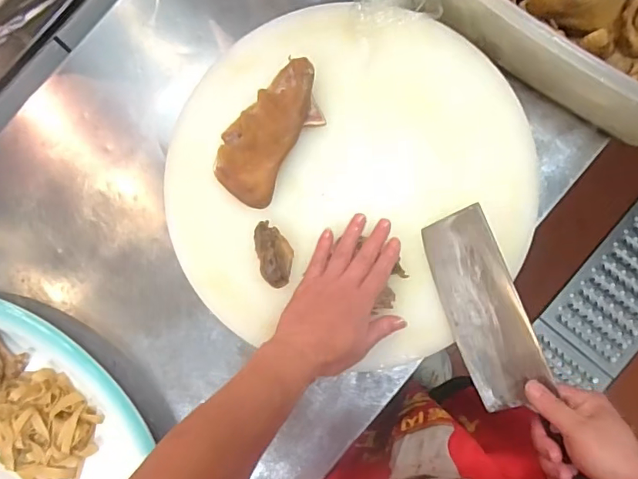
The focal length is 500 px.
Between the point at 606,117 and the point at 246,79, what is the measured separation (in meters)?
0.419

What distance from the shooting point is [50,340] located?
0.609 meters

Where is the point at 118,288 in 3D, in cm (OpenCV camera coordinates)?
(-25.3, 6.2, 62.6)

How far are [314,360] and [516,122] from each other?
34.6cm

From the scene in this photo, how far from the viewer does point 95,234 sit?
0.633 meters

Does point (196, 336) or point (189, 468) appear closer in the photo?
point (189, 468)

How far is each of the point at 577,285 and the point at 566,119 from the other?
0.888 meters

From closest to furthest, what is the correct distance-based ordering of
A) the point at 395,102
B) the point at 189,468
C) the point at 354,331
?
the point at 189,468 < the point at 354,331 < the point at 395,102

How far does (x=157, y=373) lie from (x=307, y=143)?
0.330m

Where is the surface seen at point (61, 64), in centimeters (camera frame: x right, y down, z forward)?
(-35.0, -23.6, 68.7)

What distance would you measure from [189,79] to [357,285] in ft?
1.178

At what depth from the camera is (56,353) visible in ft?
1.991

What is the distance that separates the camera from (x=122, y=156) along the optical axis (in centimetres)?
64.2

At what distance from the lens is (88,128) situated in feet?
2.155

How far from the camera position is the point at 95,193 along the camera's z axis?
2.087 ft

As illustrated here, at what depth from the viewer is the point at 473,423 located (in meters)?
0.658

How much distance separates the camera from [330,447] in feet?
1.926

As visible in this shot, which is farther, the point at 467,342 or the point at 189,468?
the point at 467,342

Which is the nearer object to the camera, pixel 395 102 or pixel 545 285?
pixel 395 102

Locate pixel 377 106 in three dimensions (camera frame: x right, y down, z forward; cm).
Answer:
(6.6, -15.0, 57.4)

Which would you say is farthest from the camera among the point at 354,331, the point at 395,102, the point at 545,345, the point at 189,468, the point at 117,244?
the point at 545,345

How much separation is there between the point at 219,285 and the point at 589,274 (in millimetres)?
1169

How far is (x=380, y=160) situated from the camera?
56.4 cm
